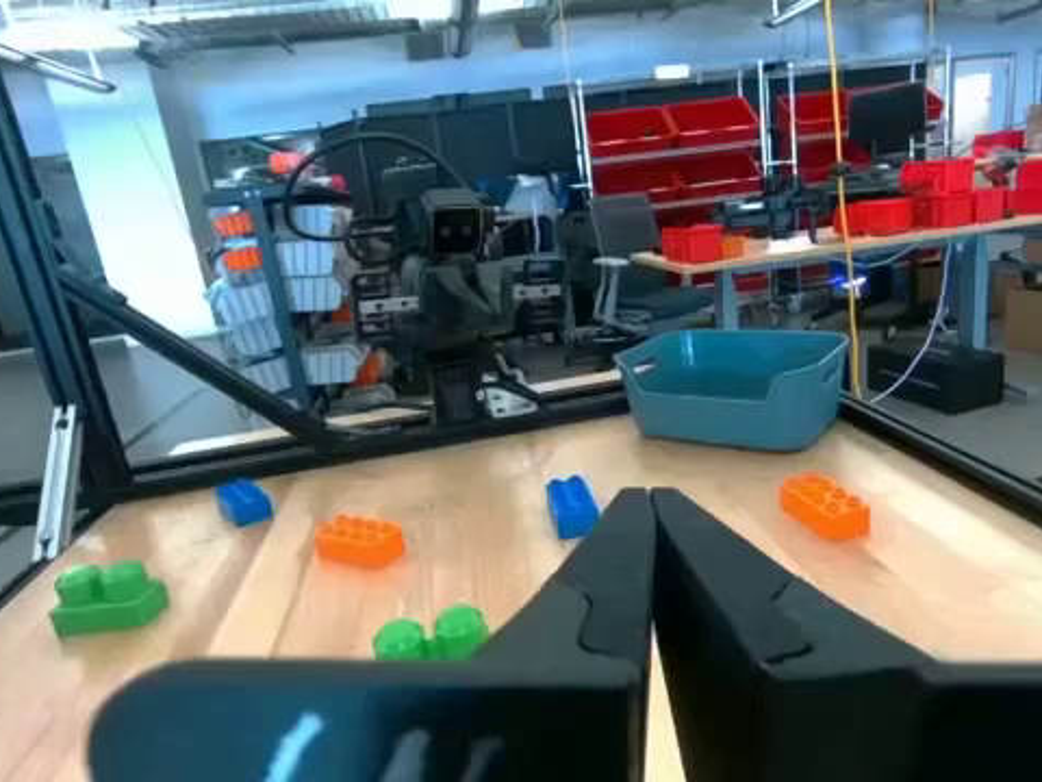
Input: A cursor meant for the blue block at 572,507 was placed on the green block at 113,598 by mistake. Which direction, as seen in this photo, corrects it: left or right?
(A) left
(B) right
Output: (B)
Input: When shrinking the frame from the left edge only, which survives the crop longest, the orange block at 819,502 or the green block at 113,598?
(A) the green block
(B) the orange block
Output: (B)
Input: If a pointer landed on the orange block at 819,502 when it was meant for the blue block at 572,507, which direction would correct it, right or left?
(A) right
(B) left
Output: (B)
